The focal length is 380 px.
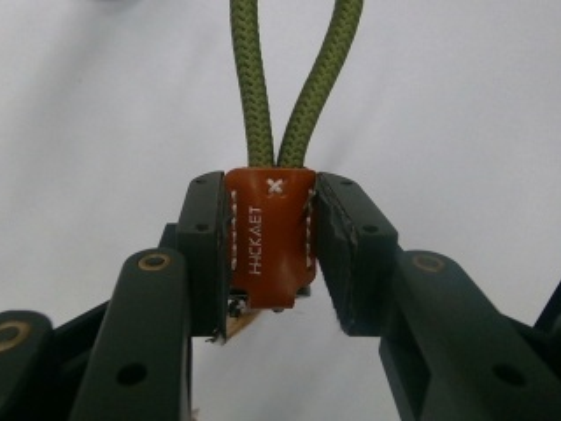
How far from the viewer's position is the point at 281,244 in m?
0.10

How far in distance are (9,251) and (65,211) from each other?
1.33 inches

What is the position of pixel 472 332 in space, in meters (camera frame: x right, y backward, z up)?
(0.029, -0.060, -0.019)

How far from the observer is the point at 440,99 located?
21.9cm

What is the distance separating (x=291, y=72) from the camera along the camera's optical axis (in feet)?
0.68

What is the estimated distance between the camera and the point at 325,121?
0.21 meters

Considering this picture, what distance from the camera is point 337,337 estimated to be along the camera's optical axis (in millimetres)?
199

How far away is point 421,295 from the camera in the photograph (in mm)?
68

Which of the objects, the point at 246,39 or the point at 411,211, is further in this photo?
the point at 411,211

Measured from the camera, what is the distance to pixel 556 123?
8.97 inches

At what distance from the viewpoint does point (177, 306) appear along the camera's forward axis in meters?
0.06

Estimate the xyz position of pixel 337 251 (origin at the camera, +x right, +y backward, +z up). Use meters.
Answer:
(0.013, -0.087, -0.009)

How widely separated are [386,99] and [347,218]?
15.2 cm

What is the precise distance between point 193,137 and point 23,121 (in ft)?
0.29

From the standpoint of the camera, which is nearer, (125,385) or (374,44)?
(125,385)

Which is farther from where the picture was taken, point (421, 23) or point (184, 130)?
point (421, 23)

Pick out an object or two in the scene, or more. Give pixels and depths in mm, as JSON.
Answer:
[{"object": "brown leather key fob", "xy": [272, 235], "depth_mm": 96}]

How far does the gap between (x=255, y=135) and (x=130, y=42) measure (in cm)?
14.3
